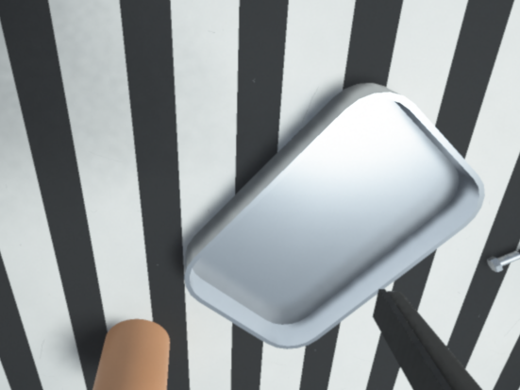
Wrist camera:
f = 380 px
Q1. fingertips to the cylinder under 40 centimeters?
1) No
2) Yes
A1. 2

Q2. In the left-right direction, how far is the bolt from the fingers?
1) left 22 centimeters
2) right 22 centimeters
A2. 2

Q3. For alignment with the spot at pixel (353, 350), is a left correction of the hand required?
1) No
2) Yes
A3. 1

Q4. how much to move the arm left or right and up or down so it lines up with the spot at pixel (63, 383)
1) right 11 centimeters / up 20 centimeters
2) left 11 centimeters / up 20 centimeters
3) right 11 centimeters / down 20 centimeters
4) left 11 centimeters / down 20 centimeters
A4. 4

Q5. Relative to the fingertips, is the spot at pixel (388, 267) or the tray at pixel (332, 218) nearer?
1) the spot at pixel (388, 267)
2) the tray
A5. 2

